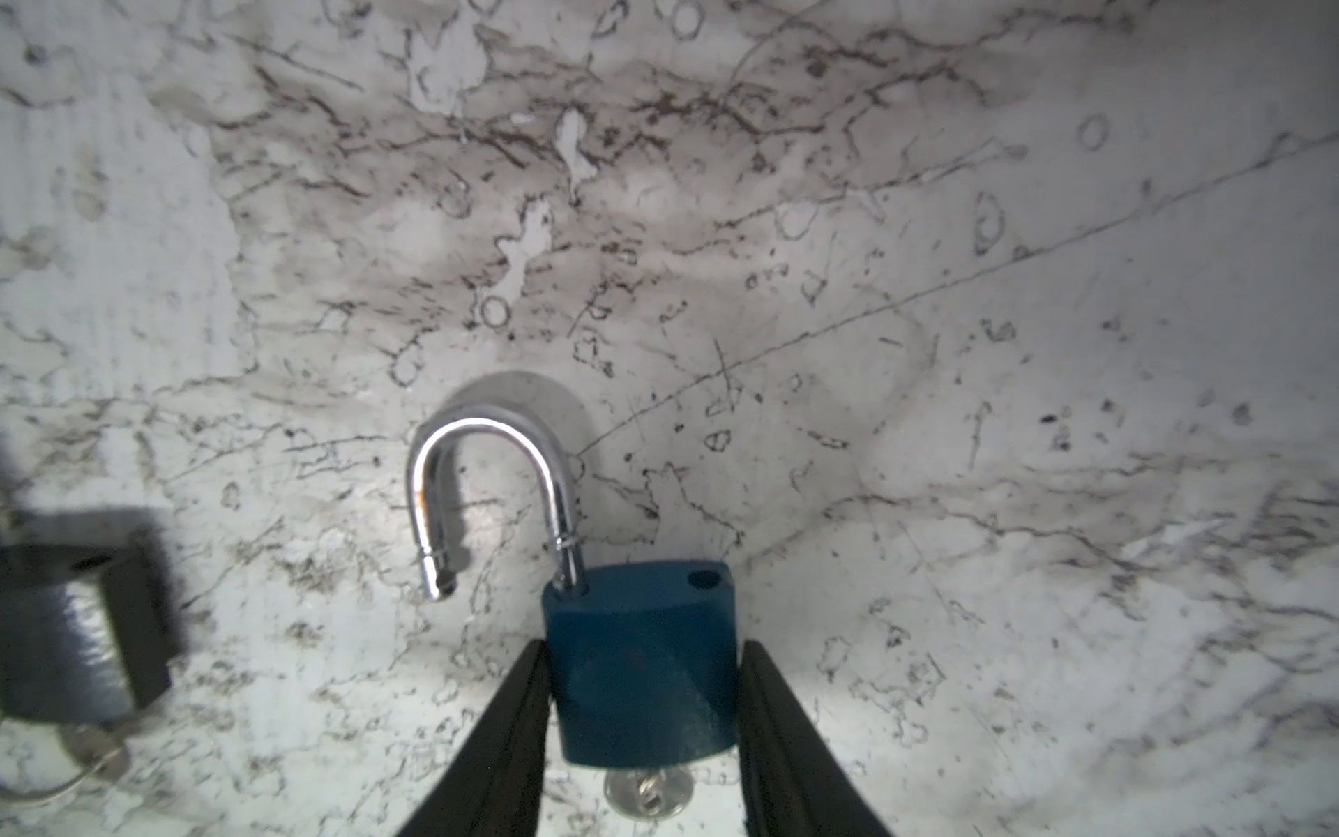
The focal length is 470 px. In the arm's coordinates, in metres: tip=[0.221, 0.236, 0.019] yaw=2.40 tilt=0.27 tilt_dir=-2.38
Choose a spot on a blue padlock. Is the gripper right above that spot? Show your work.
Blue padlock: pixel (639, 623)
Where the gripper would land: (644, 668)
Offset right in the image: about -0.002 m
Offset up in the image: about 0.014 m
Image right, in the arm's axes = (cos(yaw), sin(yaw)) = (cos(2.40), sin(2.40)) = (-0.737, 0.675)
Image up, in the arm's axes = (-sin(yaw), cos(yaw)) = (-0.675, -0.737)
Move = offset right * image right + offset up * image up = -0.002 * (-0.737, 0.675) + 0.014 * (-0.675, -0.737) = (-0.008, -0.012) m
Target = tip + move = (0.221, 0.236) + (-0.008, -0.012) = (0.213, 0.224) m
Length of the move = sqrt((-0.008)^2 + (-0.012)^2) = 0.014 m
Lined up (within 0.02 m)? 0.014 < 0.02, so yes
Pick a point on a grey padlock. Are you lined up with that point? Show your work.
Grey padlock: pixel (114, 646)
Where the gripper would land: (644, 668)
Offset right in the image: about -0.097 m
Offset up in the image: about 0.009 m
Image right, in the arm's axes = (cos(yaw), sin(yaw)) = (cos(2.40), sin(2.40)) = (-0.737, 0.675)
Image up, in the arm's axes = (-sin(yaw), cos(yaw)) = (-0.675, -0.737)
Move = offset right * image right + offset up * image up = -0.097 * (-0.737, 0.675) + 0.009 * (-0.675, -0.737) = (0.065, -0.072) m
Target = tip + move = (0.221, 0.236) + (0.065, -0.072) = (0.286, 0.164) m
Length of the move = sqrt(0.065^2 + (-0.072)^2) = 0.097 m
Lined up (within 0.02 m)? 0.097 >= 0.02, so no
